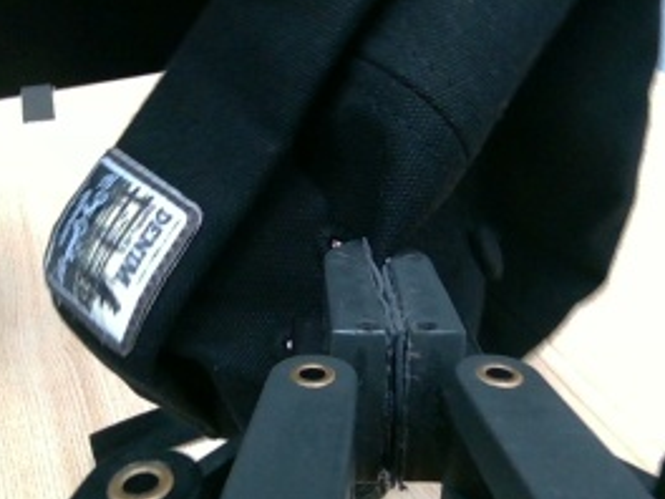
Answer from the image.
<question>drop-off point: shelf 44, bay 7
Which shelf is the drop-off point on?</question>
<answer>The drop-off point is on shelf 44.</answer>
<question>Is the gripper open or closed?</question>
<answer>The gripper's fingers look closed, or very nearly so.</answer>
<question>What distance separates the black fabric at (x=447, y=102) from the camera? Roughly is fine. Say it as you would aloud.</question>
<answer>one hundred millimetres</answer>
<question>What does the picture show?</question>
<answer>A dark robot gripper is in front of a piece of black fabric with a sewn-on label, lying on a light wood-grain surface.</answer>
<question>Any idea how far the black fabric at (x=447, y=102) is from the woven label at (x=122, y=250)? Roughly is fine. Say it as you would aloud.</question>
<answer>sixty-three millimetres</answer>
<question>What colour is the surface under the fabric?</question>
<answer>The surface is a light, pale wood colour.</answer>
